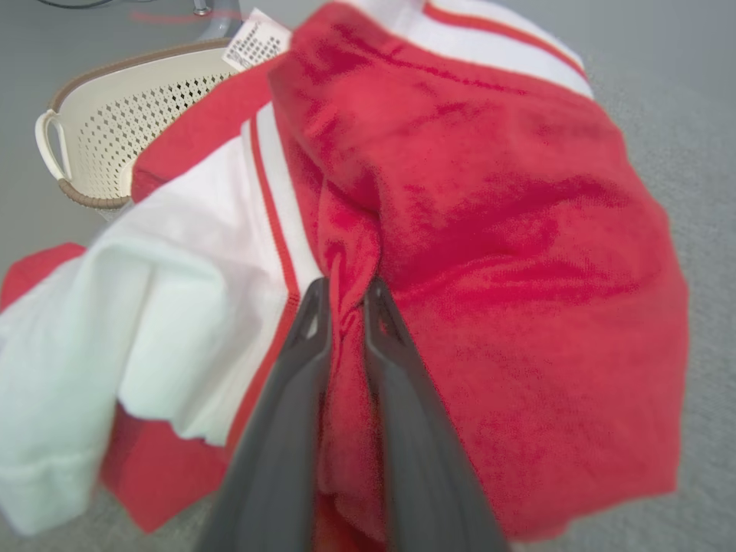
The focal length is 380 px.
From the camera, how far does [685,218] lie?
17.5 centimetres

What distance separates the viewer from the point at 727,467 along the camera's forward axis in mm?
125

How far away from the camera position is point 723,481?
0.403 feet

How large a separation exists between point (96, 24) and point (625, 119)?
104.2 cm

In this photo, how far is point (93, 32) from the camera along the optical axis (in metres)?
0.76

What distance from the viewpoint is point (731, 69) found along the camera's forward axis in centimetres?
40.8

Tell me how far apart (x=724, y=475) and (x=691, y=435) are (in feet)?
0.05

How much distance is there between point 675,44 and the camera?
41.6 centimetres

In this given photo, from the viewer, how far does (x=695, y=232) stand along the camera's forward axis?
171 mm

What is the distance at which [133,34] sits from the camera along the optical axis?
2.517 feet

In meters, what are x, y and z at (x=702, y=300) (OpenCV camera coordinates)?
(0.138, 0.010, 0.154)

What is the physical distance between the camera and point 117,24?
2.543 feet

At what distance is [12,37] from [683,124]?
1179 mm

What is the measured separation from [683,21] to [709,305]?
0.44 metres

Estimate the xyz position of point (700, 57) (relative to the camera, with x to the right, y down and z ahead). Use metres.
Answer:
(0.382, -0.251, 0.414)

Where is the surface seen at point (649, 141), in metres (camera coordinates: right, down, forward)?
(0.153, -0.073, 0.201)
